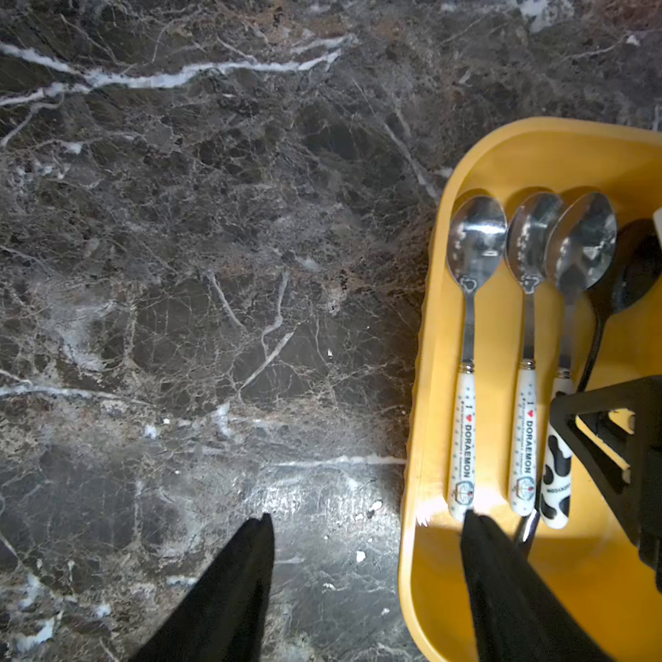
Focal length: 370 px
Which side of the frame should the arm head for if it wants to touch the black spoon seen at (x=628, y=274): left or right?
Right.

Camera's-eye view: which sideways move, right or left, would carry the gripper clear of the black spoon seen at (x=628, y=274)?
Left.

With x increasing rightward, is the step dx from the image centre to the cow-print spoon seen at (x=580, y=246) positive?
Yes.

